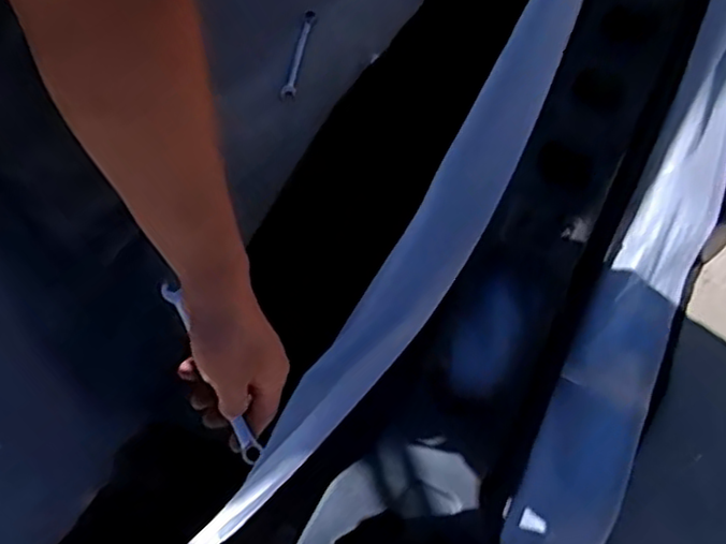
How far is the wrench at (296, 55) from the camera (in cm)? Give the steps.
Edges: (310, 10), (285, 99)
True span across the view ≈ 16.1 cm
Span in the image = √((310 - 285)² + (99 - 10)²) = 92 px
Focal length ≈ 720 px
Distance from the camera = focal length × true span / span in the image = 720 × 16.1 / 92 = 126.0 cm
